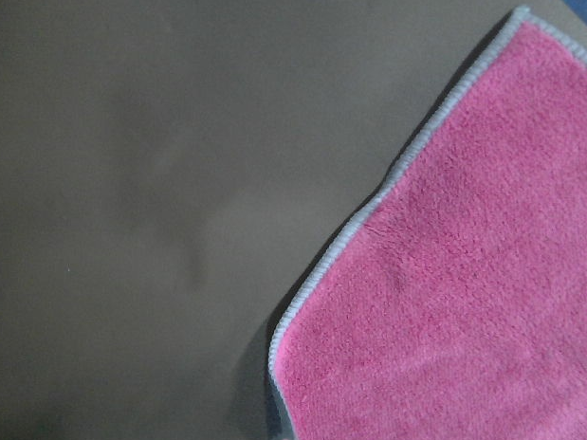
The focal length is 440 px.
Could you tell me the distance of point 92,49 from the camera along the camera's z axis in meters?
0.20

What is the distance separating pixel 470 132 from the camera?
209 mm

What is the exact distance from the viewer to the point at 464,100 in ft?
0.68

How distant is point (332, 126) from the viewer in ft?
0.68

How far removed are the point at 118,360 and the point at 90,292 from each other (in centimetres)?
3.7

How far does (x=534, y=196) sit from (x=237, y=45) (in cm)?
15.8

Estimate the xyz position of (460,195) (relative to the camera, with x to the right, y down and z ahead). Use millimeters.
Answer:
(80, -12, 212)

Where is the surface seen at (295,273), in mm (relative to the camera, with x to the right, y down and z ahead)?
(1, 26, 215)

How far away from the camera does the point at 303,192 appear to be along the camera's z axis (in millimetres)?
211

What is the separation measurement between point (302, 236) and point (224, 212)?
40 mm

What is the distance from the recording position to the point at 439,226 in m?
0.21

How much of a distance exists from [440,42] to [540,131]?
0.06 metres

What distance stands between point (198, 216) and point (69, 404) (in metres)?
0.12

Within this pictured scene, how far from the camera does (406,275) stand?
0.21 m

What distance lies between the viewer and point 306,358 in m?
0.22

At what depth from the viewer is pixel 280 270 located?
0.706ft

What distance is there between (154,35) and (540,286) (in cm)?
21.9

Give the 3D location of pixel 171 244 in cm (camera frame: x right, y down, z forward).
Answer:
(-5.9, 1.2, 21.3)
